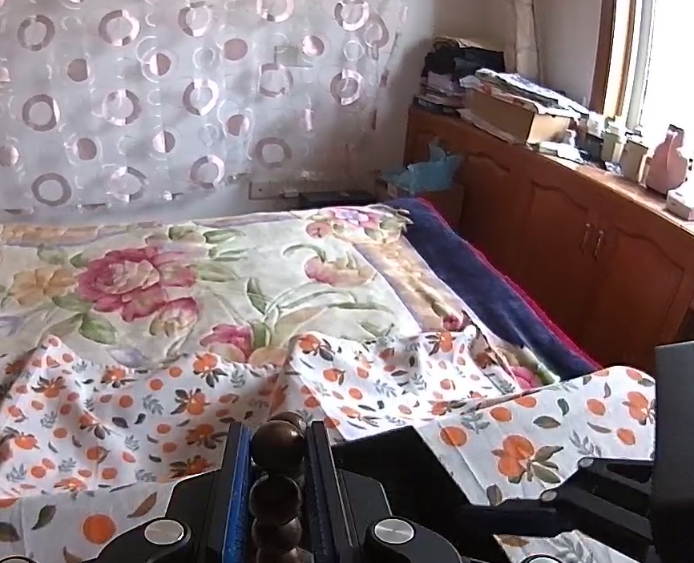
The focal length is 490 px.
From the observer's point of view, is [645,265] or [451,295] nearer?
[451,295]

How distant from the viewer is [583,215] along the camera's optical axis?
147.7cm

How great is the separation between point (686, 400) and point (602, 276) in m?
1.510

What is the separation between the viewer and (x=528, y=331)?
1.025m

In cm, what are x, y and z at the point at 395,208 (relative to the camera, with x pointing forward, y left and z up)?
(151.3, -15.2, 22.5)

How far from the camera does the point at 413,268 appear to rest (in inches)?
48.04

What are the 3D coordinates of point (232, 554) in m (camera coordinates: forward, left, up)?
(0.069, 0.017, -0.044)

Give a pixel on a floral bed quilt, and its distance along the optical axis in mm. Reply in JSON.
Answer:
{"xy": [158, 291], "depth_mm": 984}

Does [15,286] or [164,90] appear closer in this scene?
[15,286]

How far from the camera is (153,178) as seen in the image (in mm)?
1888

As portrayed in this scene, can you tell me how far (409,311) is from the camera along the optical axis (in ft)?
3.387

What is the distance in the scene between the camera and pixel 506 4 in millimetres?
1881

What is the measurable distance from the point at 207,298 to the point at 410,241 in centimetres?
61.6

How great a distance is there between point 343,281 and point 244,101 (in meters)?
1.169

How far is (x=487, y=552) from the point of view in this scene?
0.225 meters

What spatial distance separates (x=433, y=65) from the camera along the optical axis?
211.7 centimetres

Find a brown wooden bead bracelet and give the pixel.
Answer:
(276, 513)

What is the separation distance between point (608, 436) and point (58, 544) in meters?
0.429

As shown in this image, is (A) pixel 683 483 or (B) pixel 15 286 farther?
(B) pixel 15 286
